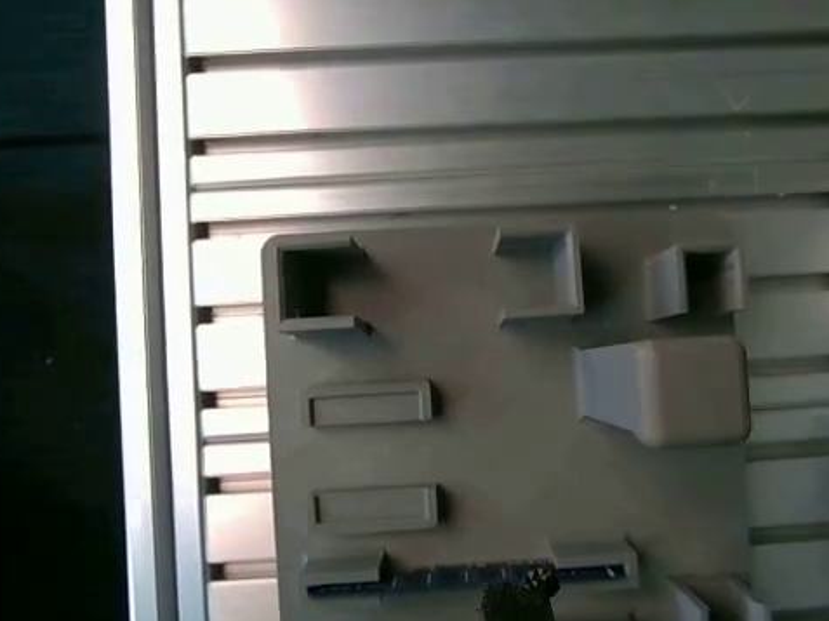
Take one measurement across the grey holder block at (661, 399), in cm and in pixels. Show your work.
Physical span ≈ 2.8 cm
Opposite edges: (658, 340), (665, 446)
Span in pixels = √((665 - 658)² + (446 - 340)²) = 106 px
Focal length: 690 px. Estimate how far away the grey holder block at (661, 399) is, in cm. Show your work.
Depth = focal length × physical span / span in pixels = 690 × 2.8 / 106 = 18.2 cm
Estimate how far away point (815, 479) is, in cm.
32.5
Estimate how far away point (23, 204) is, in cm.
113.6
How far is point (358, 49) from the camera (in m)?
0.327
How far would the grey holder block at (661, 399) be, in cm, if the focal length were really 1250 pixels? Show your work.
Depth = focal length × physical span / span in pixels = 1250 × 2.8 / 106 = 33.0 cm
